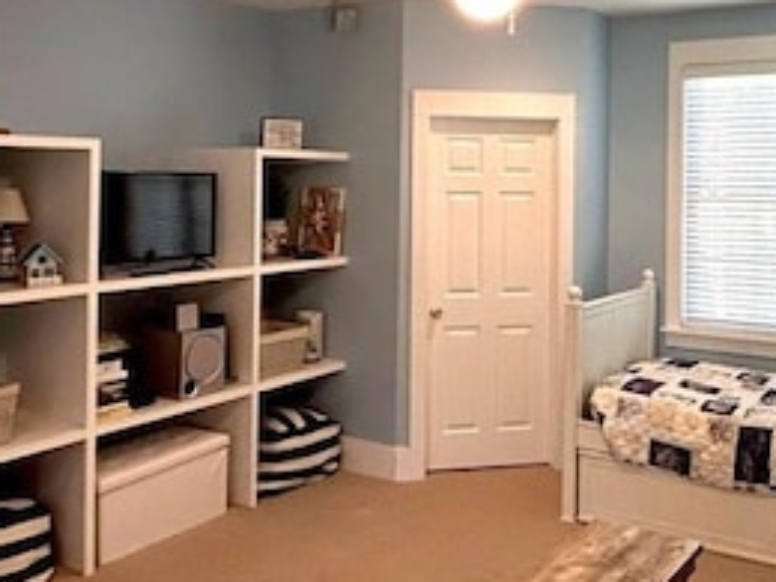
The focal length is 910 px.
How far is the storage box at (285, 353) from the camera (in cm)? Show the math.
Edge pixels: (270, 319), (270, 379)
Real span ≈ 30.0 cm
Span in pixels = 379 - 319 = 60 px
Depth = focal length · real span / span in pixels = 910 · 30.0 / 60 = 455.0 cm
